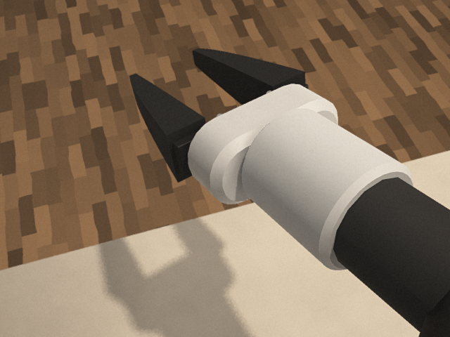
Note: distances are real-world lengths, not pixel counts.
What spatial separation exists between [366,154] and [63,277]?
327 mm

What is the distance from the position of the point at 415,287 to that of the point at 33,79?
157.8 cm

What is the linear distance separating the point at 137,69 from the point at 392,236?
1489mm

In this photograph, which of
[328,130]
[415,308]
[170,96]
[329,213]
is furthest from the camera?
[170,96]

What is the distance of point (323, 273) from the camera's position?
0.453 metres

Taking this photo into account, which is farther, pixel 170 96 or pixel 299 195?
pixel 170 96

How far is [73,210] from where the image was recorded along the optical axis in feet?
4.240

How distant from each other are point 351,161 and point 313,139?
2.3 cm

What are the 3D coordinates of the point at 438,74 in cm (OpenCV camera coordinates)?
(66.3, -29.2, 157.8)

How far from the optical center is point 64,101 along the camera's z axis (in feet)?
4.994

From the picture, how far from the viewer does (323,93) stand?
60.34 inches

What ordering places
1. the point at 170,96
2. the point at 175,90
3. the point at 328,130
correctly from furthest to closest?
the point at 175,90 → the point at 170,96 → the point at 328,130

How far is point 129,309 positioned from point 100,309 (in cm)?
2.5

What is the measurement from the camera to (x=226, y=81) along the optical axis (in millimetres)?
346

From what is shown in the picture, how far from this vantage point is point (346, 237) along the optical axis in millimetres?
210

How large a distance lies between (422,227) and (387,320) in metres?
0.265

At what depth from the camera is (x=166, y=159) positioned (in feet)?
0.988

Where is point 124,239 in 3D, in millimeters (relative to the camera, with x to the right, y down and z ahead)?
(-94, 67, 475)

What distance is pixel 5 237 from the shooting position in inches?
49.07

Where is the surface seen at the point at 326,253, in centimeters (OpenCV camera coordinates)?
(4.4, 3.7, 22.0)

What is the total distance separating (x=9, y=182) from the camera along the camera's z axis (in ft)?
4.417

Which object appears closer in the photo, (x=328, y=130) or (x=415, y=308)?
(x=415, y=308)
